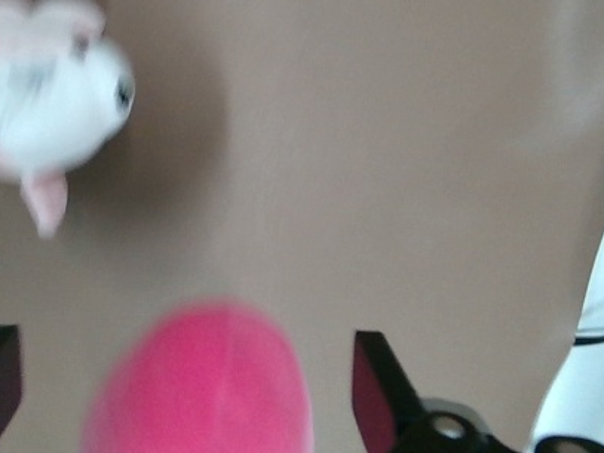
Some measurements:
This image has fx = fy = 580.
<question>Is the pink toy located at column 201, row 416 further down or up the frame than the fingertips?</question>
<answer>down</answer>
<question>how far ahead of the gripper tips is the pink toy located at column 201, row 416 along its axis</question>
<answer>around 16 centimeters</answer>
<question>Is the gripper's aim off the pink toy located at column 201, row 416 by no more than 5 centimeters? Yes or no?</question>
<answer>no</answer>
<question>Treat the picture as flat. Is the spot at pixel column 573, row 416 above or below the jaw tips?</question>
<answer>below</answer>
